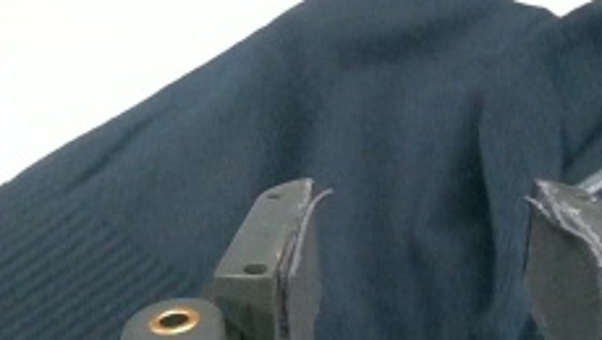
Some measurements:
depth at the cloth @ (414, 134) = 0.245 metres.
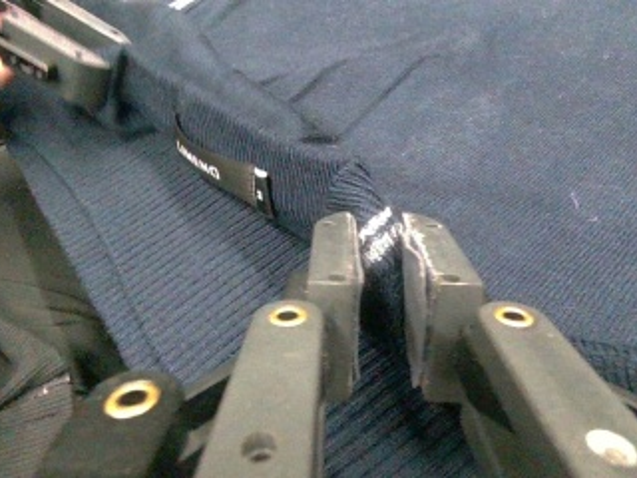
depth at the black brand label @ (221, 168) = 0.166 metres.
